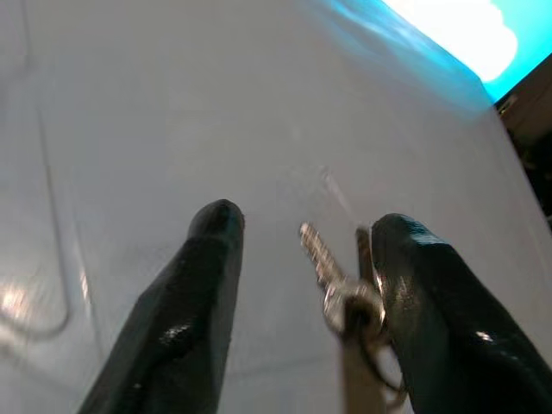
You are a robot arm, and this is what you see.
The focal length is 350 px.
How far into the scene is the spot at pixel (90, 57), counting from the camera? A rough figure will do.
13 cm.
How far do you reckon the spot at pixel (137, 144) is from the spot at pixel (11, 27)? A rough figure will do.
6 cm.
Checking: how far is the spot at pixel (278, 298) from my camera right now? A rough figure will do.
11 cm.
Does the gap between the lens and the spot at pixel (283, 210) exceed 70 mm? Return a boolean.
True
